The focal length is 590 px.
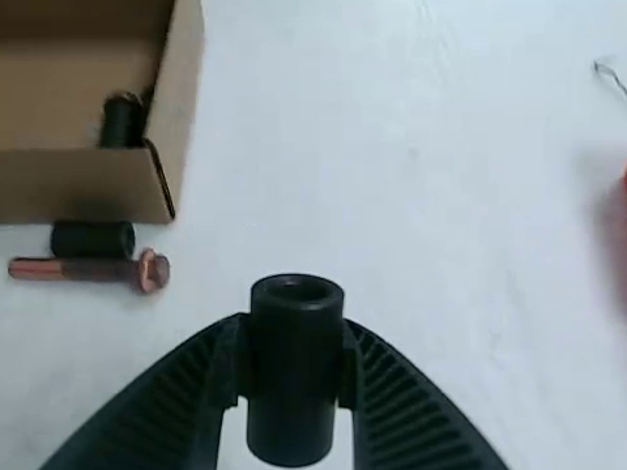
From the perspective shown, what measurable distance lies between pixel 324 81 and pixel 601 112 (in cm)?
15.8

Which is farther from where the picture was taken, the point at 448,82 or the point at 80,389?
the point at 448,82

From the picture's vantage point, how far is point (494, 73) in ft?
1.169

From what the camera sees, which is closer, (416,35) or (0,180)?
(0,180)

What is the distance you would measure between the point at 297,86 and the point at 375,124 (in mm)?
56

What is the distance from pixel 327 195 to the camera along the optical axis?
302 millimetres

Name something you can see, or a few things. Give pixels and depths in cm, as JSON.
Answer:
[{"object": "box", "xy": [176, 78], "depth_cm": 29.8}, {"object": "upright black sleeve", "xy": [294, 379], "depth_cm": 12.7}]

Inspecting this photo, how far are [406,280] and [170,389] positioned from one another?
17.8 centimetres

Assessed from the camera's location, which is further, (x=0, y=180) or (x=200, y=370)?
(x=0, y=180)

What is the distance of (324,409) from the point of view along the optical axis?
0.132 meters

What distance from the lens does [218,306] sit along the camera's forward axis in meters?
0.264

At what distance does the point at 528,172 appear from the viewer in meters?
0.309

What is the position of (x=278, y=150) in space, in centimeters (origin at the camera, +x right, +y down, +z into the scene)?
(-1.9, -4.6, 32.2)

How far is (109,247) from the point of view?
0.269 metres

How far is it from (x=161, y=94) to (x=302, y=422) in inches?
7.55

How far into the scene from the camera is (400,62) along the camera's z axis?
36.5cm

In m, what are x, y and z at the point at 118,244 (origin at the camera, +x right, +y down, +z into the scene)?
(-0.089, 0.004, 0.268)

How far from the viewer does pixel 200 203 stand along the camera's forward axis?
301 mm
